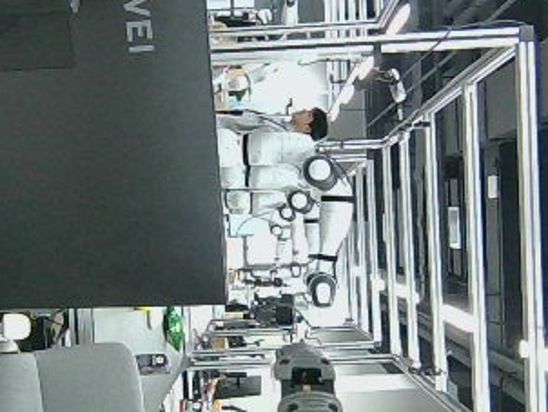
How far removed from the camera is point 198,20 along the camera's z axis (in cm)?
63.3

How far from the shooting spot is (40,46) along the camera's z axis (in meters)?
0.632

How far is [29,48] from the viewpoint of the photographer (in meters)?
0.633

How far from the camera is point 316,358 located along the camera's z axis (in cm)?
24.3

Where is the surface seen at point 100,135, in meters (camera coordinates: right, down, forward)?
(-0.135, -0.055, 0.656)

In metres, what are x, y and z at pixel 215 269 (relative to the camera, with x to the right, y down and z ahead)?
(-0.049, 0.053, 0.696)

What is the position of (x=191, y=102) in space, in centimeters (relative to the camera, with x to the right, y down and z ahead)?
(-6.3, -7.8, 65.1)

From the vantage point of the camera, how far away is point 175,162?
66.5 centimetres

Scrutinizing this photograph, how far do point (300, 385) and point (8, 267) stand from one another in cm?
51.6

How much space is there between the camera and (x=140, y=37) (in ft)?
2.070

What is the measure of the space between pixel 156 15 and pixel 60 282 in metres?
0.235

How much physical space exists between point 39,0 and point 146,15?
0.090 m

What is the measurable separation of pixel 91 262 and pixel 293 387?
1.576ft

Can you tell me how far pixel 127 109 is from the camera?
25.57 inches

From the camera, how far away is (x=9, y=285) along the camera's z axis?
2.317ft

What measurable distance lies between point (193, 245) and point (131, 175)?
7.7cm

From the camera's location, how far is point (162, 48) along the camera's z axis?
0.635 m
